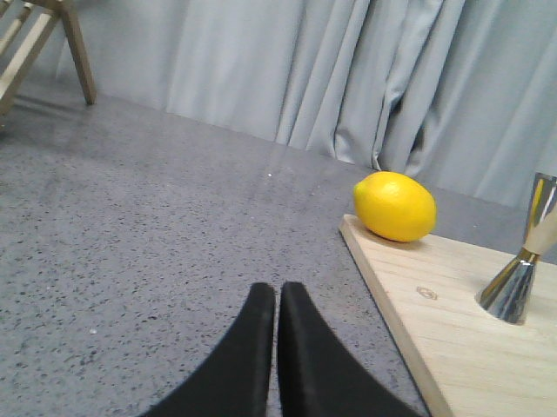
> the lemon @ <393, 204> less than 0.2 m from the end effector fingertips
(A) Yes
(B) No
B
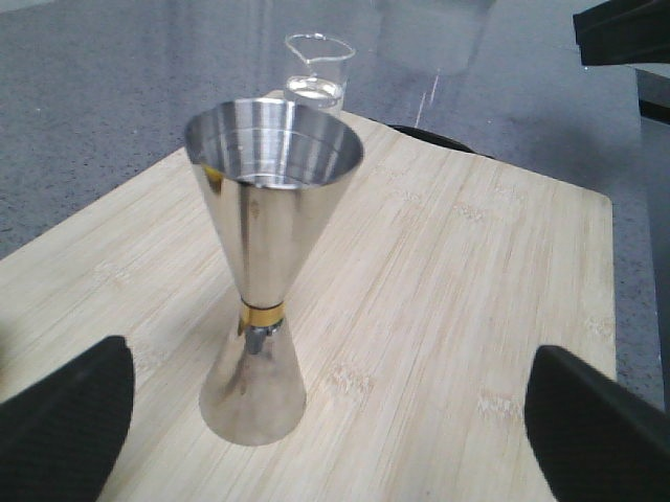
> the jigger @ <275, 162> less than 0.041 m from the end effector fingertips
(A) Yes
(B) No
B
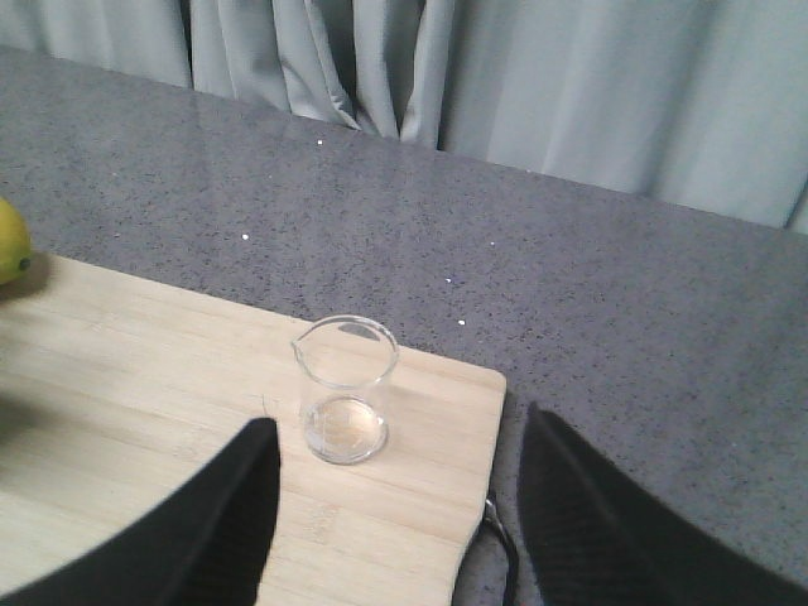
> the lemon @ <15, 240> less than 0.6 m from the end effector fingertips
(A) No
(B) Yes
B
